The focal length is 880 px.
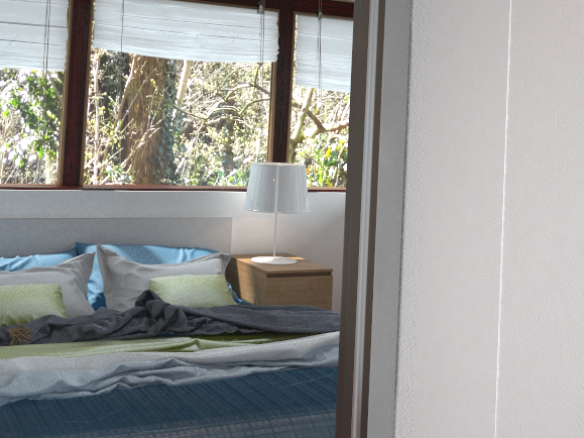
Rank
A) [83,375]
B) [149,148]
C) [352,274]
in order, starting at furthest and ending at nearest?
[149,148], [83,375], [352,274]

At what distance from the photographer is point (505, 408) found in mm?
1166

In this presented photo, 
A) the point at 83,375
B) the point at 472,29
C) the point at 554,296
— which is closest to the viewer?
the point at 554,296

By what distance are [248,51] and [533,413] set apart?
4.71m

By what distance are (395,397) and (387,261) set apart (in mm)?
206

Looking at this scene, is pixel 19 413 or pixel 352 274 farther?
pixel 19 413

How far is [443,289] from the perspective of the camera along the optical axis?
1.28 m

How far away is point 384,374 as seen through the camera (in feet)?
4.51

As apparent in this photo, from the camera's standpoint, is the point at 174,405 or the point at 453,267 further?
the point at 174,405

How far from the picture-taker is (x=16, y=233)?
5.00 metres

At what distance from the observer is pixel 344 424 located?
142cm

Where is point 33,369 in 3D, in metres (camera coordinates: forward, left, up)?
(3.50, 0.99, -0.56)

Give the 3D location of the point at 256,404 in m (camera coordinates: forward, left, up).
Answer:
(3.42, 0.13, -0.67)

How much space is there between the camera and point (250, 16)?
5.62 meters

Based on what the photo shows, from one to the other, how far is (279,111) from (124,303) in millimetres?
1800

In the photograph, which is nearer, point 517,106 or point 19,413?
point 517,106

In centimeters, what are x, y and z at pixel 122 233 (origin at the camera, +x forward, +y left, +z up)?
(527, 100, -8)

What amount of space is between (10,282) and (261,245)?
1.73 m

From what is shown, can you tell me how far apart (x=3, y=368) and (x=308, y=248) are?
2.75m

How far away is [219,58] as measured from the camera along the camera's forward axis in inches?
219

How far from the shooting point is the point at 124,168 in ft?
17.8

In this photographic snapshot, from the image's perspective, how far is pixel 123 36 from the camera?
207 inches

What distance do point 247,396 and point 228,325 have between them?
67 cm
